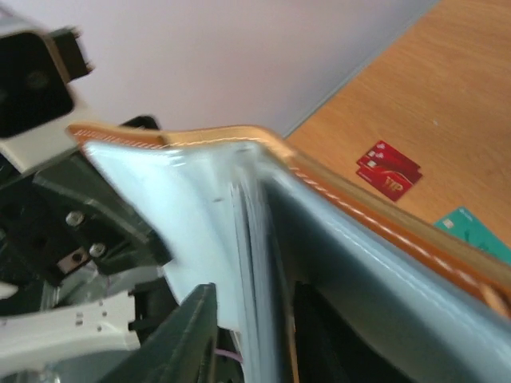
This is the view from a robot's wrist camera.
> After flipping this image so top swaps with bottom, is the red card @ (391, 183) on the left or right?
right
> If the teal card @ (460, 223) were shoved to the right across the picture, would it head toward the edge or the middle?
the edge
